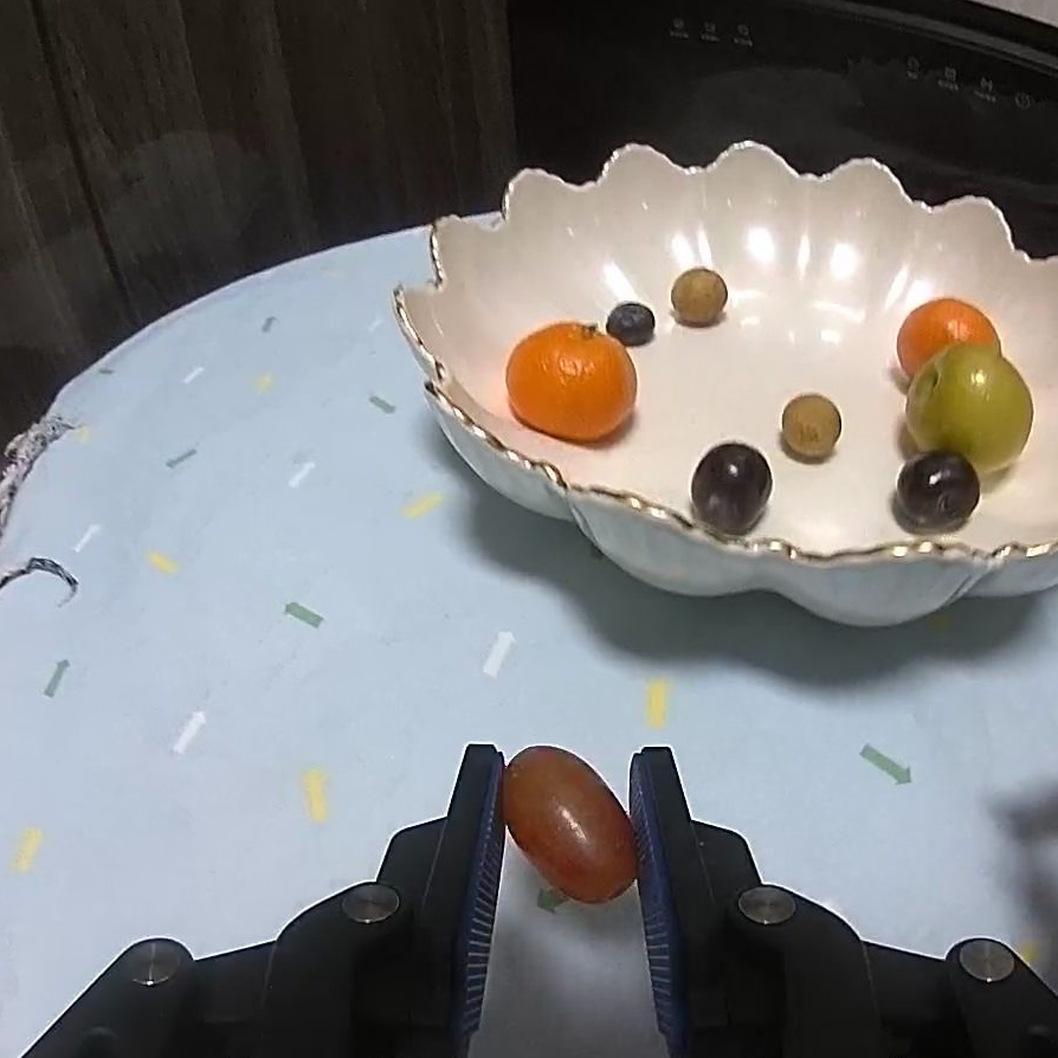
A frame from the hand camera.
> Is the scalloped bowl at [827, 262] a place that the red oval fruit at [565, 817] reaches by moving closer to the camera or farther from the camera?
Farther
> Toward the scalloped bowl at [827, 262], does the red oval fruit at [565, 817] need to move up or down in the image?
Up
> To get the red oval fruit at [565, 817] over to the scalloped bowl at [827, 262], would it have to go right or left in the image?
Right
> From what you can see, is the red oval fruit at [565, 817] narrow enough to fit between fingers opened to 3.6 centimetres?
Yes
